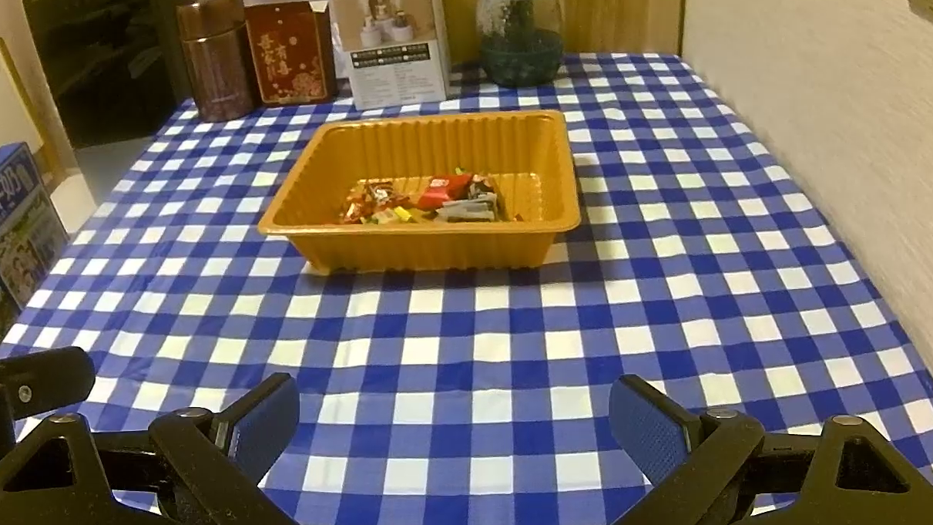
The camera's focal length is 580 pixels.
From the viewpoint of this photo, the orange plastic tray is 61.5 cm away.
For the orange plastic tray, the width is 27.4 cm.
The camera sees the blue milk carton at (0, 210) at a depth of 83.4 cm.
